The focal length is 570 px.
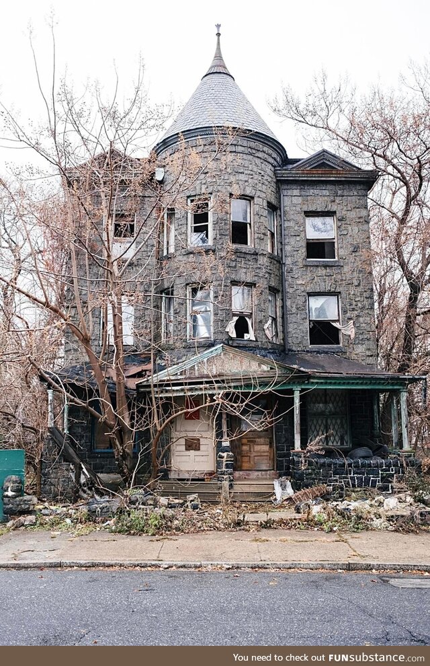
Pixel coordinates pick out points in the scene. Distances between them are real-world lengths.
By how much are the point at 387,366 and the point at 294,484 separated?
34.1 feet

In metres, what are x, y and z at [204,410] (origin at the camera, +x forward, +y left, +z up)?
(16.88, 0.31, -2.27)

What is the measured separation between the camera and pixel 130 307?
1958 cm

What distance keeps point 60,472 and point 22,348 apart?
146 inches

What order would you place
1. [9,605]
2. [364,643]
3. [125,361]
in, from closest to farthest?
[364,643]
[9,605]
[125,361]

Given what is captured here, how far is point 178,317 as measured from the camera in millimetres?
17203

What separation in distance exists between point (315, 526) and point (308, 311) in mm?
9348

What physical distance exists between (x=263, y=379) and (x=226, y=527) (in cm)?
457

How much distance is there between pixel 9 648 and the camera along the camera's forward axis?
17.1 ft

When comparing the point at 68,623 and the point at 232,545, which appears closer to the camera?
the point at 68,623

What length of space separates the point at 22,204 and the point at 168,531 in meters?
8.22

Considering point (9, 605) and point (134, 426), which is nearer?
point (9, 605)

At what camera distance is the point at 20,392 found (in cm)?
1705

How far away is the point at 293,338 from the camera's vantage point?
62.9 ft

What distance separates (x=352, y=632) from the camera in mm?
5699

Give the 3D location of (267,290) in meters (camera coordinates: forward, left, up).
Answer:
(18.84, -1.72, 1.38)

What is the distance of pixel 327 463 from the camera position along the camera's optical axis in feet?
46.0

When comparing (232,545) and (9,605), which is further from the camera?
(232,545)

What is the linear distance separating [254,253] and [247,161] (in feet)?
10.4

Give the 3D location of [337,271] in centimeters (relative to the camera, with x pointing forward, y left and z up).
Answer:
(1966, -421, 211)

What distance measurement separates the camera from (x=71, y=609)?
6535mm

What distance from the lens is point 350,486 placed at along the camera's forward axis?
45.9 feet

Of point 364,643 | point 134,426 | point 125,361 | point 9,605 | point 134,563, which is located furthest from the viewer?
point 125,361
